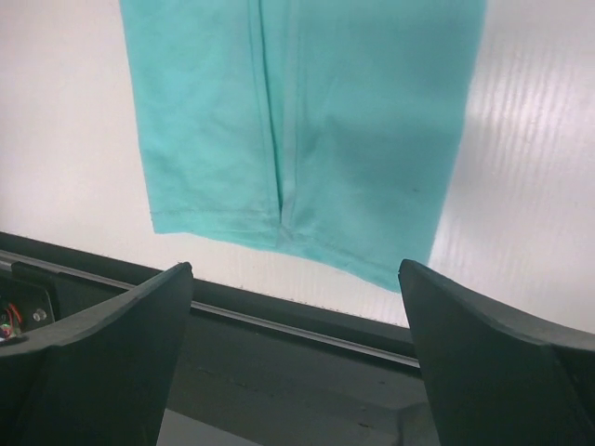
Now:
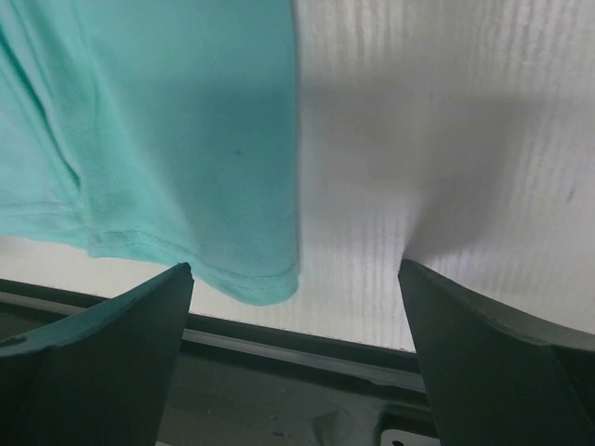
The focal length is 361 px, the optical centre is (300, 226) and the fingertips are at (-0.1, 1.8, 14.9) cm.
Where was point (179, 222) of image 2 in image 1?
[352, 233]
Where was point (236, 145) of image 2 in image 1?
[415, 185]
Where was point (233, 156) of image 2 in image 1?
[412, 192]
